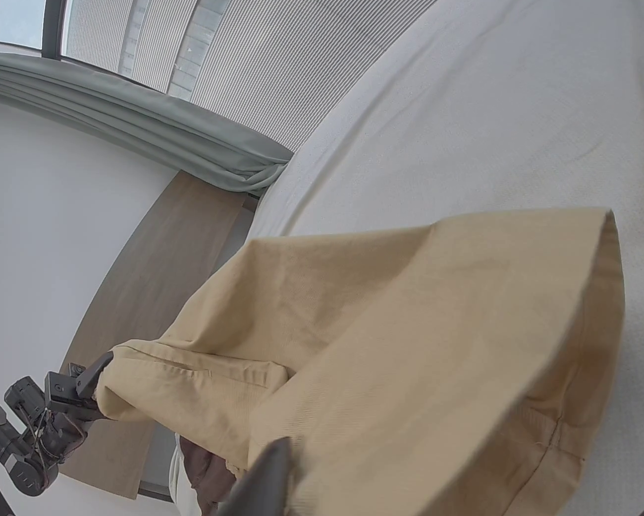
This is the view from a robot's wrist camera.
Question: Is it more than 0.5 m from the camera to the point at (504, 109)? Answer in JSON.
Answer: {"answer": false}

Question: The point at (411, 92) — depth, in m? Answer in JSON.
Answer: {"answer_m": 0.394}

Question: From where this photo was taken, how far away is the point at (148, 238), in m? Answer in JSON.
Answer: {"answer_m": 0.978}

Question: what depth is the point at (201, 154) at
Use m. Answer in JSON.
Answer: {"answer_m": 1.163}

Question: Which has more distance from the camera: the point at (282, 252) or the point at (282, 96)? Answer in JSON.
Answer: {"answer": "point at (282, 96)"}

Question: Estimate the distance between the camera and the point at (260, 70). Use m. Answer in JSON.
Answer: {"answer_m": 1.067}

